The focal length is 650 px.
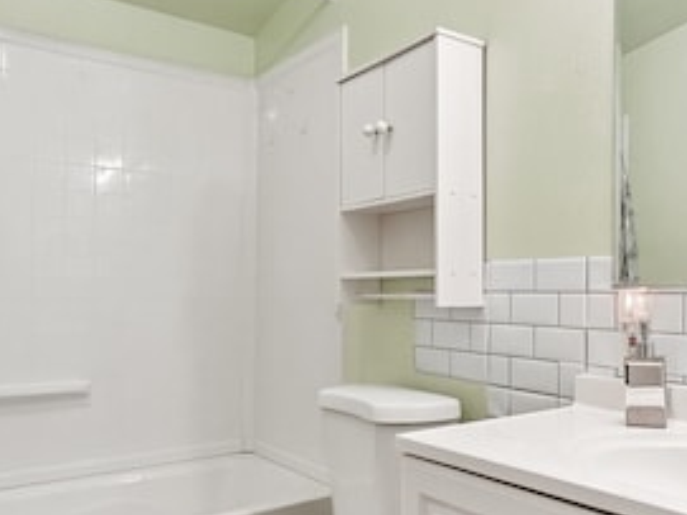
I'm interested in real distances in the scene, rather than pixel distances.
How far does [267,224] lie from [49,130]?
0.78m

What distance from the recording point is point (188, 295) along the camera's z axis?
2738 mm

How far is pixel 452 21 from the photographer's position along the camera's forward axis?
1723 millimetres

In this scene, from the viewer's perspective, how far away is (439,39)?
5.09 ft

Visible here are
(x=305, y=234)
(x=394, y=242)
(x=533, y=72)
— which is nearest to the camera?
(x=533, y=72)

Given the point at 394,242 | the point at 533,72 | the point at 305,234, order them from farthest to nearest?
the point at 305,234
the point at 394,242
the point at 533,72

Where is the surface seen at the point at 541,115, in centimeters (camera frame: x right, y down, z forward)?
(45, -32, 144)

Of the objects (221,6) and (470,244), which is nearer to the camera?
(470,244)

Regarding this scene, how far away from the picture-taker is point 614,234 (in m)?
1.24

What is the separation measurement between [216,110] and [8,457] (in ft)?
4.79

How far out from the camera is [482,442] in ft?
3.16

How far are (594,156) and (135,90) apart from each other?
6.32 ft

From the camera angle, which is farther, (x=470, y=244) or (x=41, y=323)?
(x=41, y=323)

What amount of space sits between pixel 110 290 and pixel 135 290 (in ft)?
0.27

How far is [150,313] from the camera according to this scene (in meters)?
2.67

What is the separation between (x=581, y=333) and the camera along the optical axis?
4.21ft

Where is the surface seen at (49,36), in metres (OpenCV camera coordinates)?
(-0.97, -0.75, 2.60)

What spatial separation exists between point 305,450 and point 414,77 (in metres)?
1.39

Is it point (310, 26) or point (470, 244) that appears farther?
point (310, 26)

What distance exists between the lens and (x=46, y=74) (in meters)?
2.57

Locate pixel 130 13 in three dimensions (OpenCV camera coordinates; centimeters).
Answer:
(-75, -90, 276)

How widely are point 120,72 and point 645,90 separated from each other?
2.04 metres

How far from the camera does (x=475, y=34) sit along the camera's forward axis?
1.64m
